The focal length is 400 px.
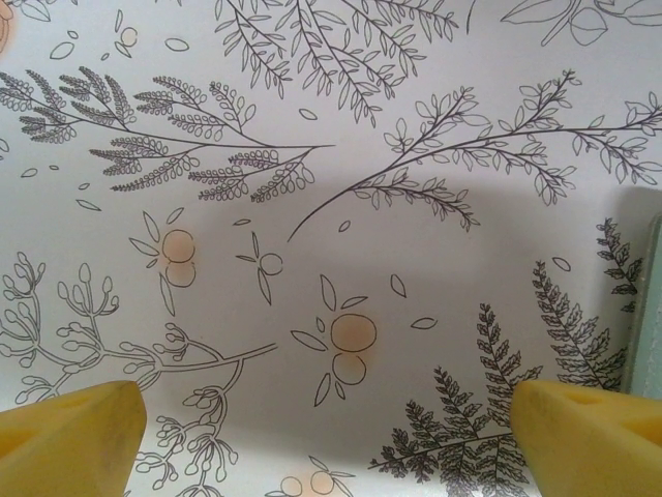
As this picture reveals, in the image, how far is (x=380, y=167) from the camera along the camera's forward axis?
112 millimetres

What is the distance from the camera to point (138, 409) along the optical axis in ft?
0.295

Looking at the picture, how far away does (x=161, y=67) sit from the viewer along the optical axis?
123 millimetres

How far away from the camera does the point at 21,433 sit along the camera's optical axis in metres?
0.069

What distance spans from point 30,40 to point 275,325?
0.401 ft

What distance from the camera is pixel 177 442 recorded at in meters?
0.120

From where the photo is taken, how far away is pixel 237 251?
0.118 m

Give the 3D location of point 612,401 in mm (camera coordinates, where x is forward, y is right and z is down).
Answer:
(76, 53, 29)

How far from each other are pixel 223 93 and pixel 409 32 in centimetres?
5.6

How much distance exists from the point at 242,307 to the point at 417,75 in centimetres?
8.2

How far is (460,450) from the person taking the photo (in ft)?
0.353

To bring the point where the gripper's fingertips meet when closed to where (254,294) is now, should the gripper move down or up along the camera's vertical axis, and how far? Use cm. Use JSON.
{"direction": "up", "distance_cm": 2.1}

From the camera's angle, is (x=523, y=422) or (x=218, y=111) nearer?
(x=523, y=422)

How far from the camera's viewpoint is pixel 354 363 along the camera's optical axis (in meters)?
0.112

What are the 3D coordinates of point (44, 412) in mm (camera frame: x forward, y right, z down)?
(72, -52, 29)

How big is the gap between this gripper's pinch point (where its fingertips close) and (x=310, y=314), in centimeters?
2.8

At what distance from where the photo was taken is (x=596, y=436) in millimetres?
69

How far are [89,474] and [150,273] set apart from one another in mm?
61

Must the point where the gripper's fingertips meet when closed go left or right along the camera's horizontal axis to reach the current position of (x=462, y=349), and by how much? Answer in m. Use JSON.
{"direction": "right", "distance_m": 0.033}

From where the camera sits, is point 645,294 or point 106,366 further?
point 106,366

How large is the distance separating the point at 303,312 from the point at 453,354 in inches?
1.68

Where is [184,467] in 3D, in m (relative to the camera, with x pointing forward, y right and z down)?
(0.119, -0.045, 0.065)

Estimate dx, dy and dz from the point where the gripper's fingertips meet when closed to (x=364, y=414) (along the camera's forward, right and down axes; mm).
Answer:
(18, 7, 12)

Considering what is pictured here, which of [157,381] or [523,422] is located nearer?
[523,422]

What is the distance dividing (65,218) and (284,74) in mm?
83
